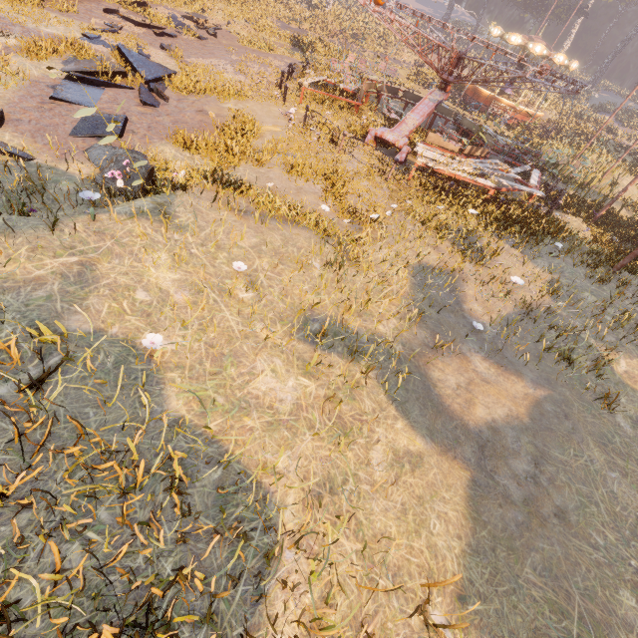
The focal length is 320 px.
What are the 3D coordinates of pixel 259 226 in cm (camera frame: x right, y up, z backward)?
(-115, 179, -619)

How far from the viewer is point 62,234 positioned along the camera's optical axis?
4.33 metres

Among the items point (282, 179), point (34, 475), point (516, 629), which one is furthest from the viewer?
point (282, 179)

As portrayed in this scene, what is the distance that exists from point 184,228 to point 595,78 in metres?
78.7

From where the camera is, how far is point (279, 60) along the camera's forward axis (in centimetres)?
1791

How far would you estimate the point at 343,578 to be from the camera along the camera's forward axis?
2.84m

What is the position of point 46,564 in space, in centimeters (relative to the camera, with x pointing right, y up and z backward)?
(-200, -180, -234)

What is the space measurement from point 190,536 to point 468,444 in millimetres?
3615

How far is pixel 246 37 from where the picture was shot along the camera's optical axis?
1952cm

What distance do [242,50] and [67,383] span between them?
20.5 m

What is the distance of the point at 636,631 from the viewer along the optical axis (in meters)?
3.28

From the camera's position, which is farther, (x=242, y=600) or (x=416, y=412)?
(x=416, y=412)

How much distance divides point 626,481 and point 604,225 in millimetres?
16235

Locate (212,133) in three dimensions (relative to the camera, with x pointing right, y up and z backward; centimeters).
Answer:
(-336, 589, -1010)

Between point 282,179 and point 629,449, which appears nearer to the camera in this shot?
point 629,449

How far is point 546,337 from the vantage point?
261 inches

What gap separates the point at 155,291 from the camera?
4238 mm

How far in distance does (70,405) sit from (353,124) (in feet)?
44.8

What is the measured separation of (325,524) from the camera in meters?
2.85

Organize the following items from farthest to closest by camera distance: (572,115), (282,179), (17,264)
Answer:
(572,115) → (282,179) → (17,264)

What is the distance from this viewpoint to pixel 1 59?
8.78 m

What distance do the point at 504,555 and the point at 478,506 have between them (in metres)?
0.48

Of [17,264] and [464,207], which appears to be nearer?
[17,264]
